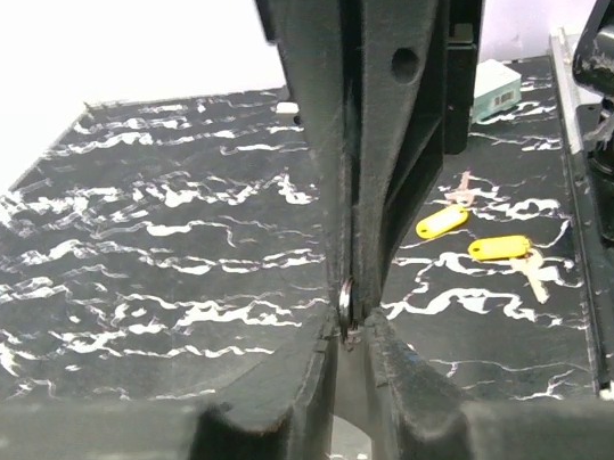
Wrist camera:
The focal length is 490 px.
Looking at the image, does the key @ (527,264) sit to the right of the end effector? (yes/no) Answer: yes
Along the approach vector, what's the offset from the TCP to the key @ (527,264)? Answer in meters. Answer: 0.165 m
